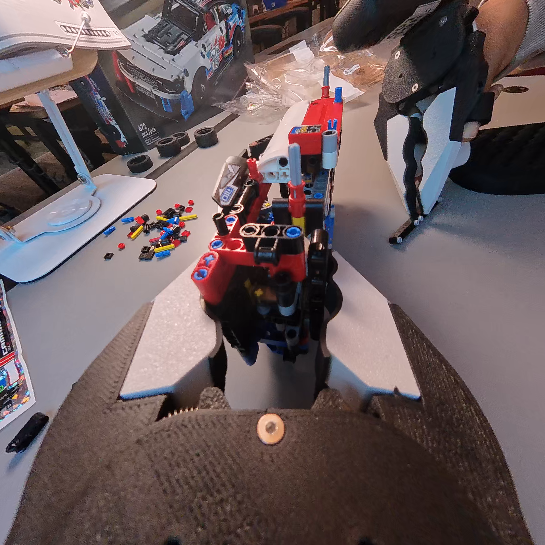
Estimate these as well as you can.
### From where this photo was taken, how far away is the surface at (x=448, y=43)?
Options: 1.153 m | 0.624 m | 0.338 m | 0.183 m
0.183 m

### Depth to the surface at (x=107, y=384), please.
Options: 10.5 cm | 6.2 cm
6.2 cm

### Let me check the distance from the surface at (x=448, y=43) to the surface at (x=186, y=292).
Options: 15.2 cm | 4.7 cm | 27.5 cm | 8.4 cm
27.5 cm

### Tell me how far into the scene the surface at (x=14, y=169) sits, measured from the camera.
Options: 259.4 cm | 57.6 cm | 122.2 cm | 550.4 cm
259.4 cm

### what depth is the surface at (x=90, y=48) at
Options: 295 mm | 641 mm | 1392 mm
295 mm

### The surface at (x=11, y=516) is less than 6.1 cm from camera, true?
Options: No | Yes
No

